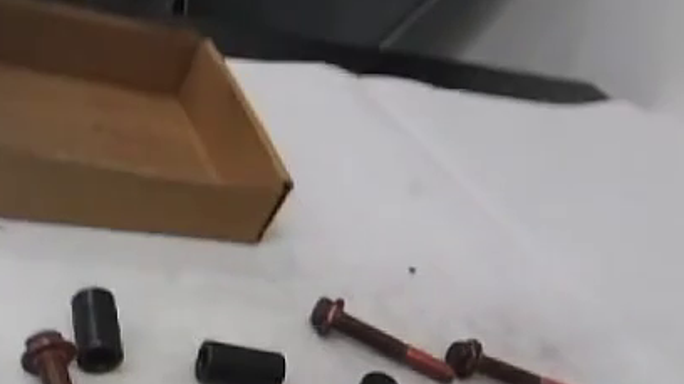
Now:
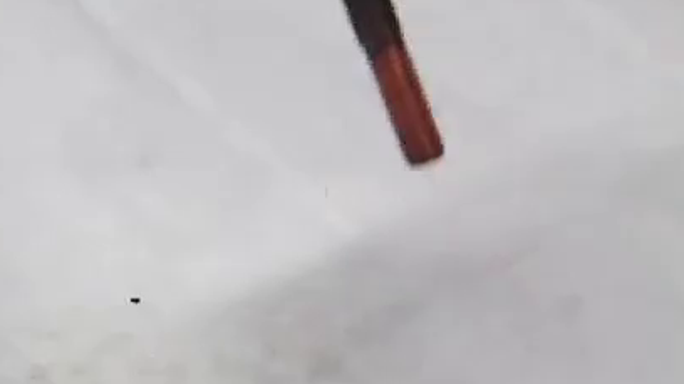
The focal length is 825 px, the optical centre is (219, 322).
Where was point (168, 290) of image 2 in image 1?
[435, 272]
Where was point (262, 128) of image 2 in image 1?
[499, 196]
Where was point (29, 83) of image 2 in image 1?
[332, 124]
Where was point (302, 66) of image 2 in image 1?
[529, 167]
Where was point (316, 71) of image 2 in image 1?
[539, 173]
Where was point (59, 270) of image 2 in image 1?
[358, 238]
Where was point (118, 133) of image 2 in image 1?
[395, 170]
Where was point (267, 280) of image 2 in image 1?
[506, 288]
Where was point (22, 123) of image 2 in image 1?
[329, 146]
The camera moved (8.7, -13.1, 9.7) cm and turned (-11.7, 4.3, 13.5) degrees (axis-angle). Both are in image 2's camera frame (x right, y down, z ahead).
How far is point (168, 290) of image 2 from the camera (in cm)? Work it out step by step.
Same point in image 1: (435, 272)
Lens distortion: small
Without the rotation = (435, 272) rotated by (11.7, -4.3, -13.5) degrees = (339, 58)
Parallax in y = 58 − 290 = -232 px
Pixels from centre = 58 − 322 = -264 px
Depth = (focal length × move down − pixels from centre × move ahead) ÷ parallax = (825 × (-13.1) − (-264) × 9.7) ÷ (-232) = (-10807.5 − (-2560.8)) ÷ (-232) = -8246.7 ÷ (-232) = 35.5 cm
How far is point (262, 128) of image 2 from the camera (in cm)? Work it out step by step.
Same point in image 1: (499, 196)
Lens distortion: small
Without the rotation = (499, 196) rotated by (11.7, -4.3, -13.5) degrees = (388, -37)
Parallax in y = -37 − 128 = -165 px
Pixels from centre = -37 − 322 = -359 px
Depth = (focal length × move down − pixels from centre × move ahead) ÷ parallax = (825 × (-13.1) − (-359) × 9.7) ÷ (-165) = (-10807.5 − (-3482.3)) ÷ (-165) = -7325.2 ÷ (-165) = 44.4 cm
